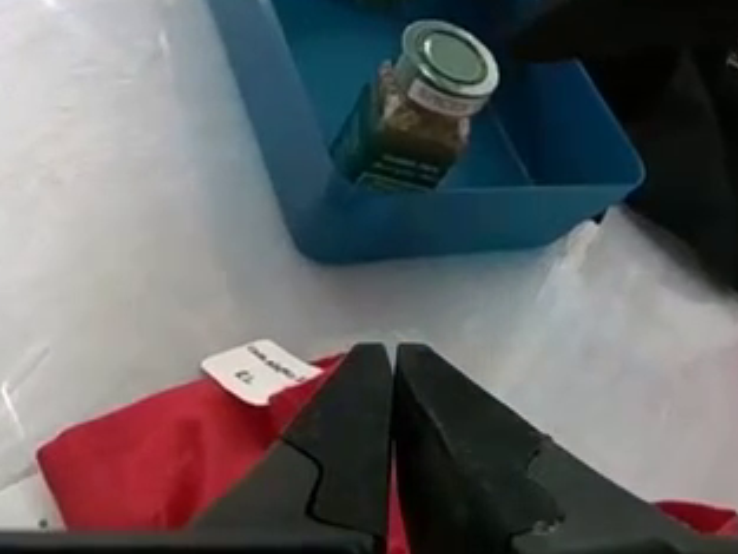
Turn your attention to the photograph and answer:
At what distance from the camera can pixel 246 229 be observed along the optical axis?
1.189 ft

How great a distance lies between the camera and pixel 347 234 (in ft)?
1.144

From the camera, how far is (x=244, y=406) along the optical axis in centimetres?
29.1

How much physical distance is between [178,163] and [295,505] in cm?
32.7

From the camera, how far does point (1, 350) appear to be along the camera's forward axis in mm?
285

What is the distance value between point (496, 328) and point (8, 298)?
0.753 ft

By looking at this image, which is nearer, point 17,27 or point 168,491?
point 168,491

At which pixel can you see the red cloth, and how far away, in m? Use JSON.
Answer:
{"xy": [156, 479], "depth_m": 0.258}

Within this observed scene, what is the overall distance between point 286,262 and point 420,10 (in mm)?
246

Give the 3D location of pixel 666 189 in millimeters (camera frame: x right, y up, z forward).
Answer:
(184, 55, 483)

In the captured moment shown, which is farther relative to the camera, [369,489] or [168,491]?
[168,491]

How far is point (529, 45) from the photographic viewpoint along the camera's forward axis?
9.42 inches

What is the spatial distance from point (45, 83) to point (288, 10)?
0.166m

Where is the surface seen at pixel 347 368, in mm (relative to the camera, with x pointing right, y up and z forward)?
(-3, -11, 95)

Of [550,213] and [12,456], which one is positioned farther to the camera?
[550,213]

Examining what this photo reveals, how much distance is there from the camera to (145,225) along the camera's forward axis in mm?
341

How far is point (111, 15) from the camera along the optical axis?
1.324 ft

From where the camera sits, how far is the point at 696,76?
19.74 inches
